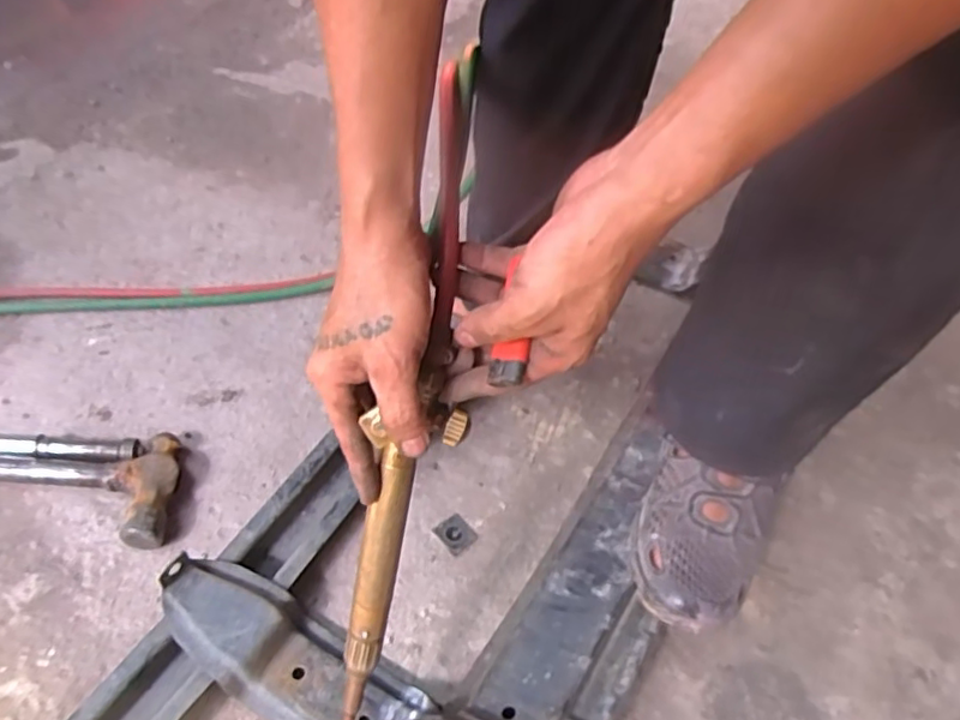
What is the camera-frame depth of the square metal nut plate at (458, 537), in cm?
70.5
